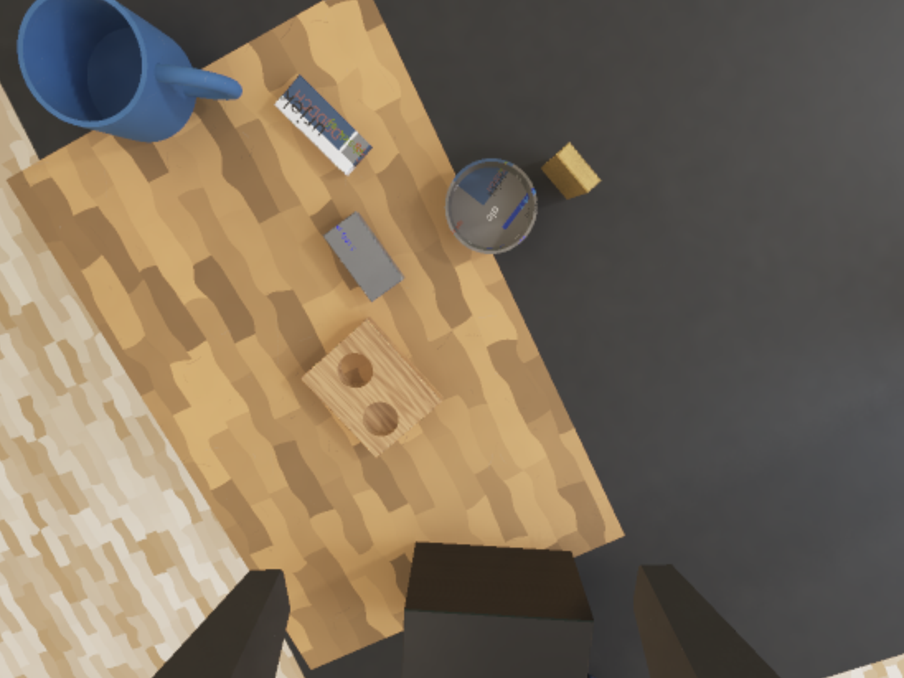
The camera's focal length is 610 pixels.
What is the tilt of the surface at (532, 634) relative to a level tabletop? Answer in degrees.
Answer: 0
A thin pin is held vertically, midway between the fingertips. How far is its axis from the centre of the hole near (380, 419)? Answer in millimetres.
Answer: 80
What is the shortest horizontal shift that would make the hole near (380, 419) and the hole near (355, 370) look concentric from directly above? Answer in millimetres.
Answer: 39
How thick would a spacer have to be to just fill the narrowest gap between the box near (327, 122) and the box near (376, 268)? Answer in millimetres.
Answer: 24
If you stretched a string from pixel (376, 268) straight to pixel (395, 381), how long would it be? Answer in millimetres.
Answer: 80
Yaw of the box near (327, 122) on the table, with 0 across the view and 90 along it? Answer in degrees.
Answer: 44
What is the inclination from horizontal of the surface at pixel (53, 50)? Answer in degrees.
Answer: 90
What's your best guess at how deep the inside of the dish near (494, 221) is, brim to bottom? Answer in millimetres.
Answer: 15
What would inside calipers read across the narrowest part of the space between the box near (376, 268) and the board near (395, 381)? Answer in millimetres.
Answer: 12
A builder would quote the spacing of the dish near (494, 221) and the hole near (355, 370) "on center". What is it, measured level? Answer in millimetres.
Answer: 145
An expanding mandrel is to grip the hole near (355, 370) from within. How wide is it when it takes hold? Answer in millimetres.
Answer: 25
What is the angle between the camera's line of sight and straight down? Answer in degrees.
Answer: 10
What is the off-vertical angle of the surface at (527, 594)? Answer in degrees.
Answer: 0
